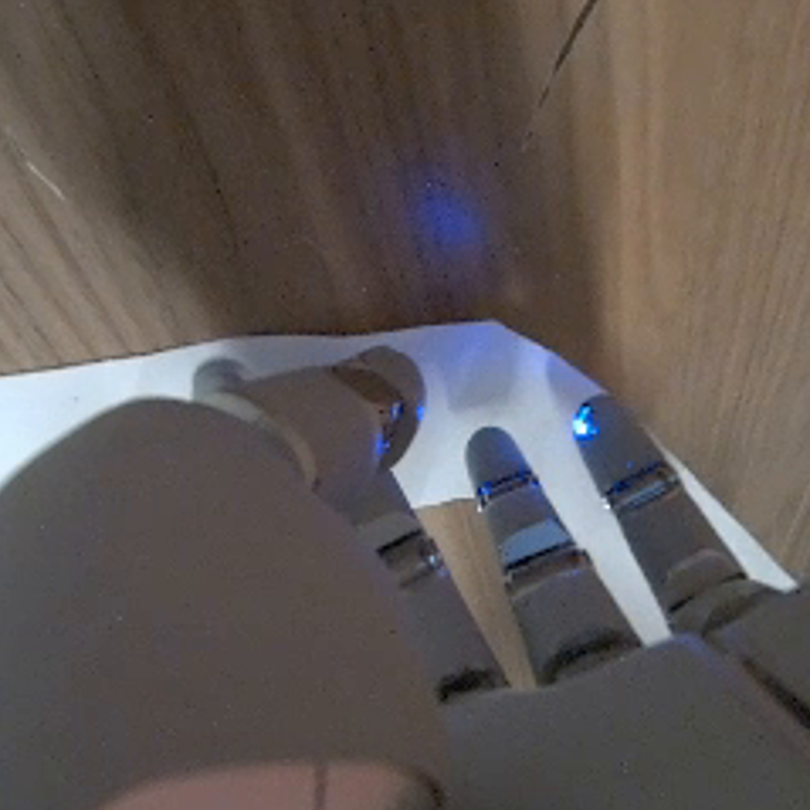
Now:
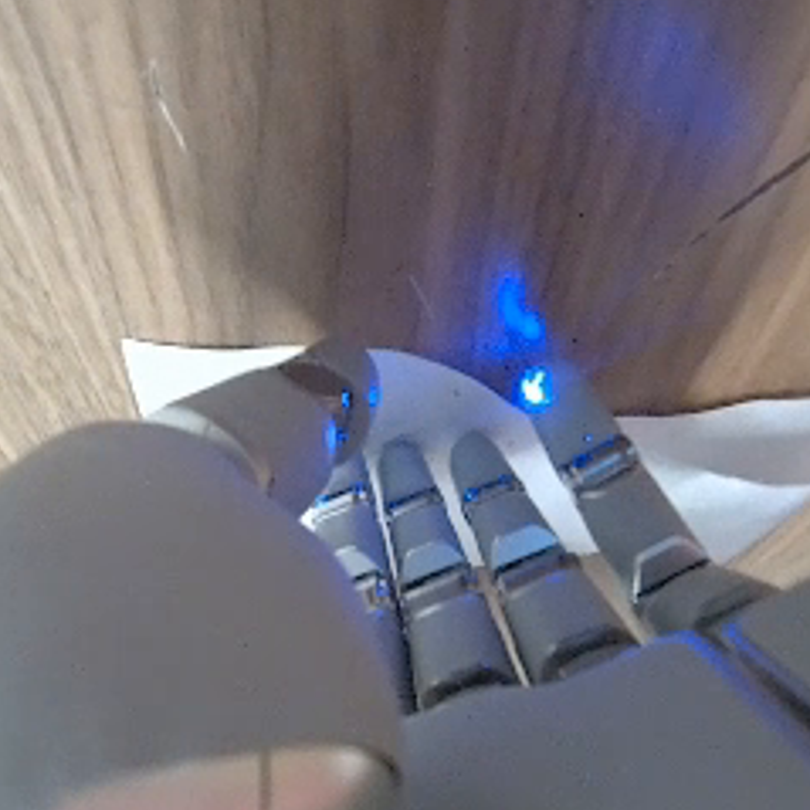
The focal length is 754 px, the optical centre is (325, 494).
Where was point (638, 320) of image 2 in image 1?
[527, 197]
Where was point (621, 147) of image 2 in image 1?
[434, 38]
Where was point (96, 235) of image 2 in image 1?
[18, 308]
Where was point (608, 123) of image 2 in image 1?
[412, 22]
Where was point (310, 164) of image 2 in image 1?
[173, 166]
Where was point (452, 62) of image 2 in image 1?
[255, 23]
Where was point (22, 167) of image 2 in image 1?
out of view
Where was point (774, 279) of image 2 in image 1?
[631, 106]
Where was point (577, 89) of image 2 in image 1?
[372, 2]
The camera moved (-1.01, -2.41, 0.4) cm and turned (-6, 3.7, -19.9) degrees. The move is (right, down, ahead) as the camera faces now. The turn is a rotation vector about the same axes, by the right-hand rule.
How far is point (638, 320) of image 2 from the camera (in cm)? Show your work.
In image 1: (527, 197)
Lens distortion: small, but non-square pixels can throw off triangulation
Estimated depth ≈ 14.4 cm
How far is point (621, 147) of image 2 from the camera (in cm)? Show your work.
In image 1: (434, 38)
Lens distortion: small, but non-square pixels can throw off triangulation
Estimated depth ≈ 11.5 cm
